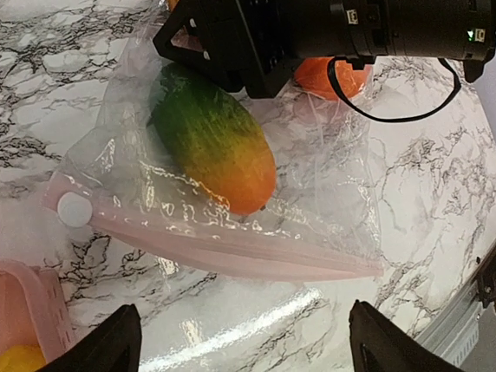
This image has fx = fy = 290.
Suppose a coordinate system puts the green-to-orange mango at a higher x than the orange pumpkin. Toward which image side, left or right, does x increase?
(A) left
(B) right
(A)

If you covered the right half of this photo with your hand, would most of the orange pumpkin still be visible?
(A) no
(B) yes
(A)

